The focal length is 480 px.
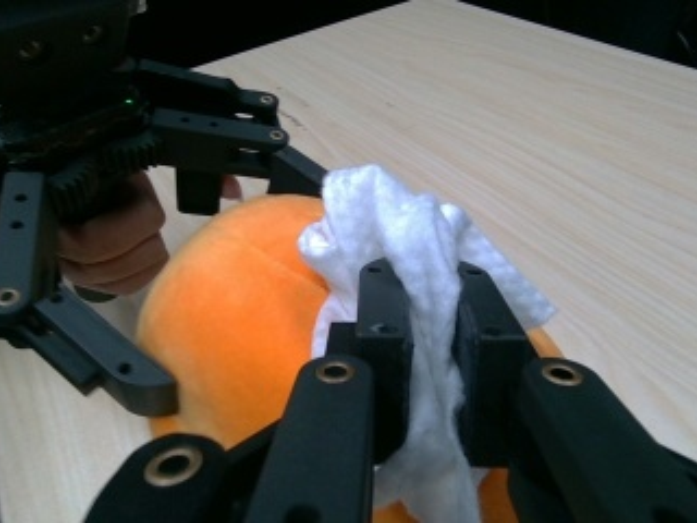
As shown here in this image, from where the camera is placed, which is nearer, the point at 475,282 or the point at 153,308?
the point at 475,282

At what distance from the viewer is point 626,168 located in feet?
1.080

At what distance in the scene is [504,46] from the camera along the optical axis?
50.4cm

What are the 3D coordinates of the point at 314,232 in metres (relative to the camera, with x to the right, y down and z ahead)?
(-0.008, -0.007, 0.119)

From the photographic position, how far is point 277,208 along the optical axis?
13.4 centimetres

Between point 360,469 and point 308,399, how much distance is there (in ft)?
0.045

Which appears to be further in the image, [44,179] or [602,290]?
[602,290]

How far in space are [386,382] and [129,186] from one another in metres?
0.161

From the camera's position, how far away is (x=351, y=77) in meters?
0.482

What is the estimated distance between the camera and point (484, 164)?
348mm

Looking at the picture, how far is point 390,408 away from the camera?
7.4 cm

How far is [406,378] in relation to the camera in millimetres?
74

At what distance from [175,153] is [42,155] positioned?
42 mm

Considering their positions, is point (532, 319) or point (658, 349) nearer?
point (532, 319)

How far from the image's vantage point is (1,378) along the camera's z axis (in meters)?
0.251

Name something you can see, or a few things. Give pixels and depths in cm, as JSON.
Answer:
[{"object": "crumpled white wipe", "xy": [399, 229], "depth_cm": 9.8}]

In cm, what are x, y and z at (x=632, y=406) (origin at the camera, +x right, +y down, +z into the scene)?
(12.7, 6.4, 20.3)

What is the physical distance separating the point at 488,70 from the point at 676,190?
9.01 inches
